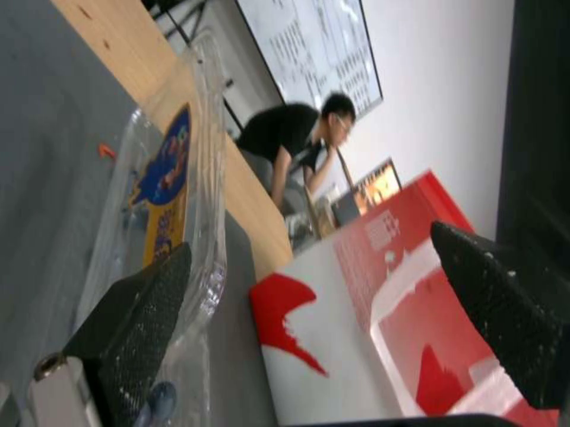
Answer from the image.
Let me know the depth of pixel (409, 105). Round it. Its depth is about 10 feet.
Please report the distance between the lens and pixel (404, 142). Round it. Somewhere near 11 feet.
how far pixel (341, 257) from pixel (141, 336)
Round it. It comes to 1 foot.
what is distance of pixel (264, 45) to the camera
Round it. Around 8 feet.
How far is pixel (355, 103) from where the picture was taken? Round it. 10 feet, roughly.
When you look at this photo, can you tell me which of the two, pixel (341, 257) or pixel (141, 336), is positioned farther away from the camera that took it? Pixel (341, 257), I'd say.
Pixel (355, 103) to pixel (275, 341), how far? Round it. It's about 9 feet.
